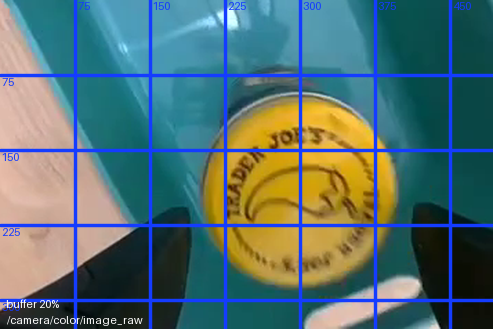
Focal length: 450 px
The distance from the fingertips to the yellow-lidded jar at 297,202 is 6 mm.
